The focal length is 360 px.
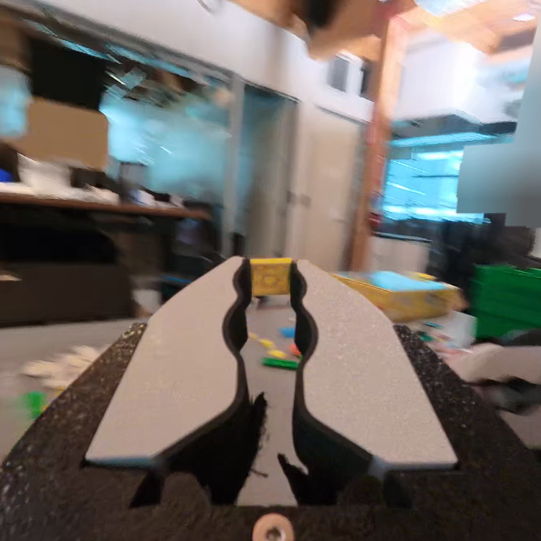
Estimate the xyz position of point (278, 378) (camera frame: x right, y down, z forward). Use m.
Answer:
(0.010, 0.124, 0.399)

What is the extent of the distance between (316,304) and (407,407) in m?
0.039

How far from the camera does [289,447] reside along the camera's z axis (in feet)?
0.912

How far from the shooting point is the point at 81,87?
4.815ft

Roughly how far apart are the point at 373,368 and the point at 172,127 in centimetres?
439.5

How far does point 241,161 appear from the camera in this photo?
5.007 metres

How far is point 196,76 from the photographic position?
13.376 feet

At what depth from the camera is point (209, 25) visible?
13.009ft

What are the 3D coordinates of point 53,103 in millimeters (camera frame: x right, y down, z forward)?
(-861, -657, 1455)

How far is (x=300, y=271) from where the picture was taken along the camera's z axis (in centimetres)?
11.8

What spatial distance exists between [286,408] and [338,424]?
0.289 meters

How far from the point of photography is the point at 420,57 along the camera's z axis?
4.871 metres

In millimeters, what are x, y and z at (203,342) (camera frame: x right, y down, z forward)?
(-16, 18, 87)

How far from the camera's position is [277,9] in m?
4.307

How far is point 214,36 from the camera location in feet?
13.173
